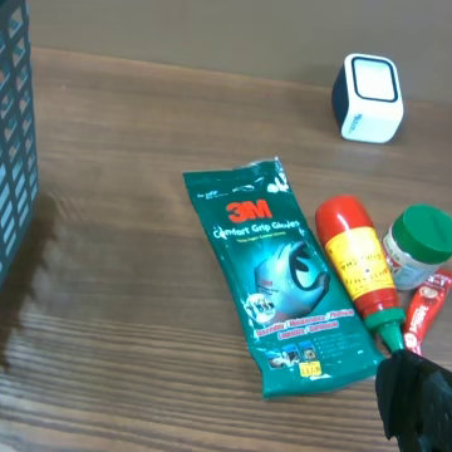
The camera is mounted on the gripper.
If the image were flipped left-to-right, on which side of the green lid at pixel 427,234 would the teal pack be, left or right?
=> right
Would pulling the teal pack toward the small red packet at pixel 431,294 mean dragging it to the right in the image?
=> yes
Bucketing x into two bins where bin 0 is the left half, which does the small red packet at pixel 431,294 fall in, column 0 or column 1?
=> column 1
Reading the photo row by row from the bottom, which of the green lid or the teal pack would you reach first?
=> the teal pack
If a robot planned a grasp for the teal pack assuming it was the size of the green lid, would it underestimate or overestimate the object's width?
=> underestimate
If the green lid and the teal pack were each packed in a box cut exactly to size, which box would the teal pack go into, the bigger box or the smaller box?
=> the bigger box
